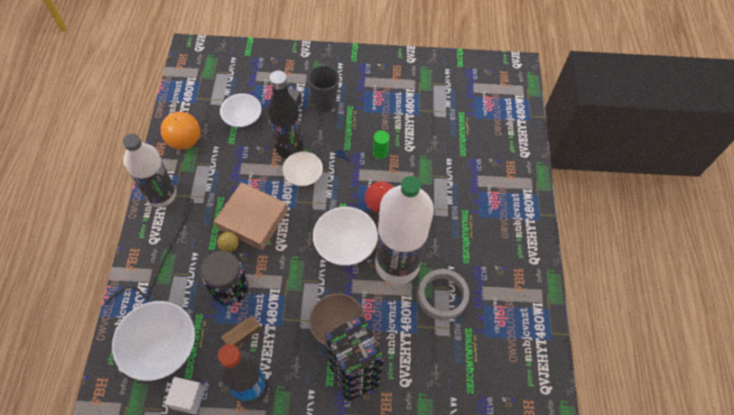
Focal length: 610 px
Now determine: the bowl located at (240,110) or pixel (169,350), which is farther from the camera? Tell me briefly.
That's the bowl located at (240,110).
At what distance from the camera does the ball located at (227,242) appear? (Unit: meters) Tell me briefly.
The camera is 1.19 meters from the ball located at (227,242).
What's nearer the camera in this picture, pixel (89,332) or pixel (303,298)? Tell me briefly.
Pixel (303,298) is nearer.
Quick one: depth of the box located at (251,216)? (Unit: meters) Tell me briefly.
Around 1.22 meters.
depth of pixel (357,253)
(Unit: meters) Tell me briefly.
I'd estimate 1.22 meters.
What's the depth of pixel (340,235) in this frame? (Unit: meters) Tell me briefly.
1.24 meters from the camera.
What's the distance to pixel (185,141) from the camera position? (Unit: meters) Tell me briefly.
It's roughly 1.28 meters from the lens.
